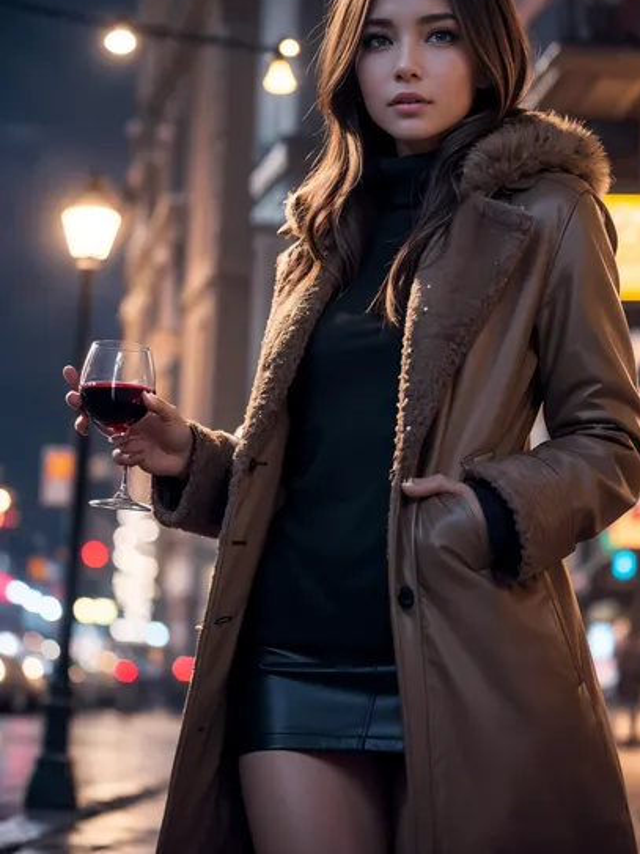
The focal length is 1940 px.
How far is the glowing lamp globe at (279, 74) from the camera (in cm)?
1556.2
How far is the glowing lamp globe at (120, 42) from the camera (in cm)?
1496.1
